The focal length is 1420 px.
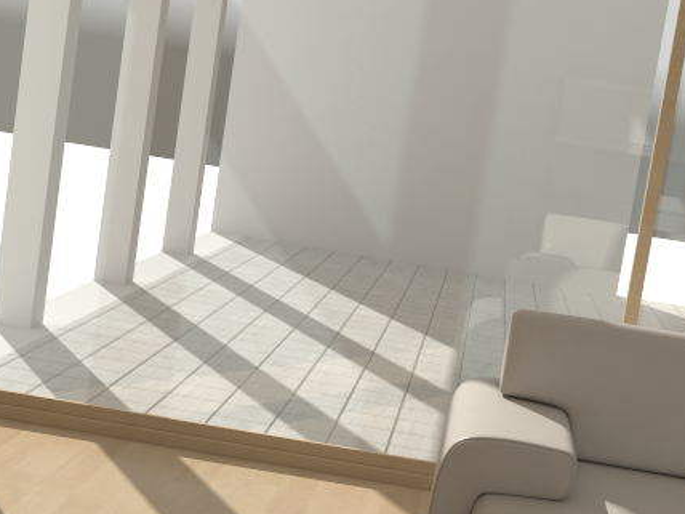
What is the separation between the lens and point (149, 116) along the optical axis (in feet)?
17.5

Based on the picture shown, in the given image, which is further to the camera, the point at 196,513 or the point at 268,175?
the point at 268,175

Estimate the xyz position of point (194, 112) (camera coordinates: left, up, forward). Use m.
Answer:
(0.55, 0.53, 5.32)

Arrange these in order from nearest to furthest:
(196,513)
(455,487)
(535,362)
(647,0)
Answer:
(455,487) → (535,362) → (196,513) → (647,0)

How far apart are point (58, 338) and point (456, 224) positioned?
5.17ft

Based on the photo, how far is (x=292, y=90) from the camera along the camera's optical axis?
17.3ft

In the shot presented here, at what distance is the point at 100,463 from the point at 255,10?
1731 millimetres

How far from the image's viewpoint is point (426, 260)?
17.3 feet

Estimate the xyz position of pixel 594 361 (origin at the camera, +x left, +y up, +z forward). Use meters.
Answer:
(-0.78, -0.32, 4.36)

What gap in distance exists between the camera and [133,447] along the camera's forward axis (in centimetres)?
535

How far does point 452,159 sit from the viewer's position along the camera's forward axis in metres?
5.23

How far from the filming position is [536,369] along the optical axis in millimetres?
4363

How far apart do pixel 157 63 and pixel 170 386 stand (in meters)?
1.21

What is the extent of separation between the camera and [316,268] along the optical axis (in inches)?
210

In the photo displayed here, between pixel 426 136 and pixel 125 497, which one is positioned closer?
pixel 125 497

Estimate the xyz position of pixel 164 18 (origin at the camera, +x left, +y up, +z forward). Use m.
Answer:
(0.65, 0.88, 5.29)

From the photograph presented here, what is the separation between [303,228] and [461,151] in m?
0.66

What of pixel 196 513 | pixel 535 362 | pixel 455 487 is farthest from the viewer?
pixel 196 513

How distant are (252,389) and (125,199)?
86 centimetres

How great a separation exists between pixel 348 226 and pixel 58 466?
53.1 inches

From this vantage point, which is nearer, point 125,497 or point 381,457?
point 125,497

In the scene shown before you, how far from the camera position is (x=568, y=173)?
204 inches

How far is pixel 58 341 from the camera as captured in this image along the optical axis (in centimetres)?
546
